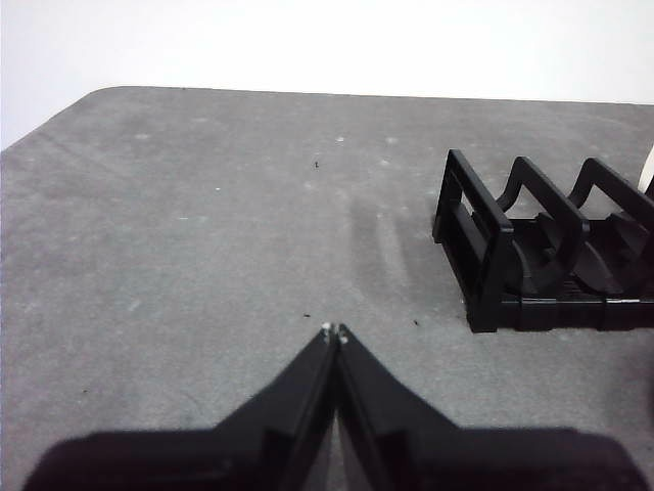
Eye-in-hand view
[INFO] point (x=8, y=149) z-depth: 51.3 cm
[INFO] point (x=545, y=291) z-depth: 29.5 cm
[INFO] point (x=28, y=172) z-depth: 46.7 cm
